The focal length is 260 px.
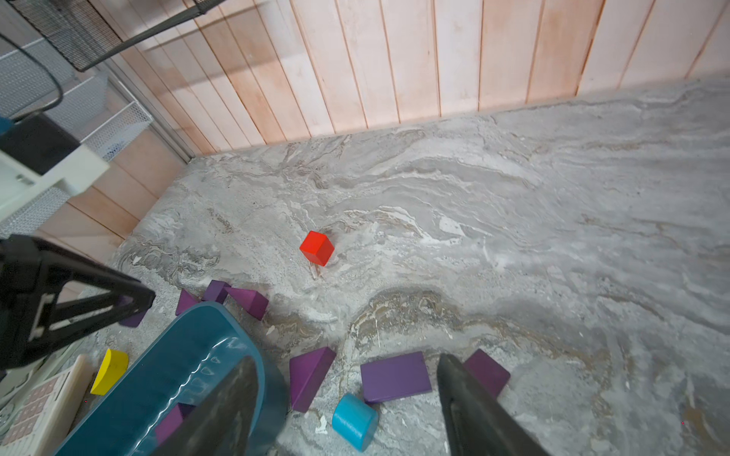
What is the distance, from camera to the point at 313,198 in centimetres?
44.8

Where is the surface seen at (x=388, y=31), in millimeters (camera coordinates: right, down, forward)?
(62, -289, 409)

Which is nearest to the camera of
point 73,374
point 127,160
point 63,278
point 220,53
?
point 63,278

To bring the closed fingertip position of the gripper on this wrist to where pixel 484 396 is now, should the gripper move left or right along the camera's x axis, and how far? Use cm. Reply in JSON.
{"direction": "right", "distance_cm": 3.7}

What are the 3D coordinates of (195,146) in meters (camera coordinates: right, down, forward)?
(-0.472, -0.223, 0.782)

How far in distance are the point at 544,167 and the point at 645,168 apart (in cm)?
8.9

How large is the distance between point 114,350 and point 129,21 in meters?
0.606

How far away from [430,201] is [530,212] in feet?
0.381

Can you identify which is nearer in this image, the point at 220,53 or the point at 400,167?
the point at 400,167

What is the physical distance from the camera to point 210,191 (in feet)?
1.949

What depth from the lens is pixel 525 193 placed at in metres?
0.310

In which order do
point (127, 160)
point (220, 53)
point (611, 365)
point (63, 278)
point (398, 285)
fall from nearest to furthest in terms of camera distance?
point (63, 278)
point (611, 365)
point (398, 285)
point (220, 53)
point (127, 160)

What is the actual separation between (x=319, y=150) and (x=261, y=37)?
0.219 meters

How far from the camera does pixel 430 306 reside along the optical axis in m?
0.272

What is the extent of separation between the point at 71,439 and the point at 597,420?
46.1 cm

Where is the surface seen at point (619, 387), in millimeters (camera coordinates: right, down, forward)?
(203, 114, 191)

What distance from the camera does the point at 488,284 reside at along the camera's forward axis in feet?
0.869

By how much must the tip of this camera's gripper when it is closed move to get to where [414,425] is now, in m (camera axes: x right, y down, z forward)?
(0.055, 0.110, 0.124)

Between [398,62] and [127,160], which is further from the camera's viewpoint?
[127,160]

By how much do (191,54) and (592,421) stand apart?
80.0 centimetres

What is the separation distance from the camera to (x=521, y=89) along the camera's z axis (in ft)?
1.326

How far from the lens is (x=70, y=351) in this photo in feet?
1.389

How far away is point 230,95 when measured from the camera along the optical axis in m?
0.603

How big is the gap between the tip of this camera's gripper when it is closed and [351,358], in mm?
191

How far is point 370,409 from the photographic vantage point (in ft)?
0.712

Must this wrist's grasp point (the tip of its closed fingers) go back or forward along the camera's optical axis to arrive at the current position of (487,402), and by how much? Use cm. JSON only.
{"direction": "back", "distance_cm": 2.7}

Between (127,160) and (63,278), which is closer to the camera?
(63,278)
